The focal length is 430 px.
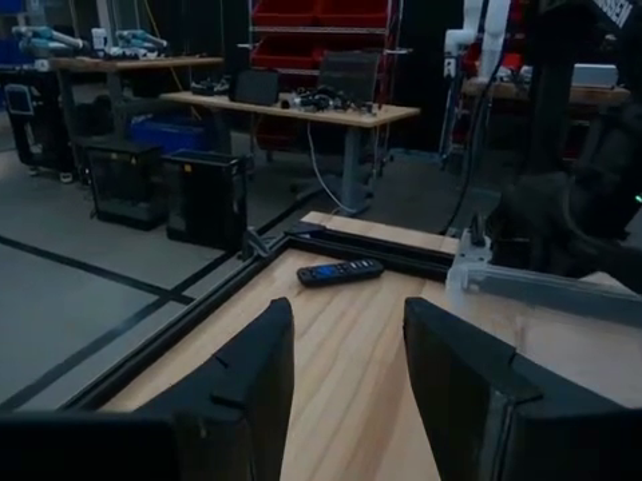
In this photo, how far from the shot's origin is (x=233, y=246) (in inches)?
103.95

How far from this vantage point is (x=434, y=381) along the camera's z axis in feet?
0.280

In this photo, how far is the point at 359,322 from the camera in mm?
586

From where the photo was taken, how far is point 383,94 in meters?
3.368

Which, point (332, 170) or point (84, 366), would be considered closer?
point (84, 366)

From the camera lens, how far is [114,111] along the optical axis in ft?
10.667

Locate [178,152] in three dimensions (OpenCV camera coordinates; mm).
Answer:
(-868, -533, 2599)

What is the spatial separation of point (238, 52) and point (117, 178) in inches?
78.17

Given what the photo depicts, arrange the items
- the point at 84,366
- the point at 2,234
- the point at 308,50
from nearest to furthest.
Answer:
the point at 84,366, the point at 2,234, the point at 308,50

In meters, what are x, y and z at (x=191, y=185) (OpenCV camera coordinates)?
(-0.765, -0.328, 2.533)

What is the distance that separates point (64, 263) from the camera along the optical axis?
2.389m

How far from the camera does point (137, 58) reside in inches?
133.31

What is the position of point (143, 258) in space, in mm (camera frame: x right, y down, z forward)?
(-1037, 105, 2483)

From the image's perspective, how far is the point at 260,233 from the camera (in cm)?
283.3

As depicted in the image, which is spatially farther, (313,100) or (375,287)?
(313,100)

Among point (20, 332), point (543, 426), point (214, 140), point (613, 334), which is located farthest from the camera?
point (214, 140)

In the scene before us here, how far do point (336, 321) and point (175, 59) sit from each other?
3409 mm

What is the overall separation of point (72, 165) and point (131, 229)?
4.261 ft

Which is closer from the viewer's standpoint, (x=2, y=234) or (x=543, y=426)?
(x=543, y=426)

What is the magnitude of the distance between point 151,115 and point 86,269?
1609 millimetres

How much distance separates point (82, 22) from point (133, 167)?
3016 mm

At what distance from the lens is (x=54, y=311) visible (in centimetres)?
198.2

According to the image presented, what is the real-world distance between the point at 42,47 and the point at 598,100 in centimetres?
384.1
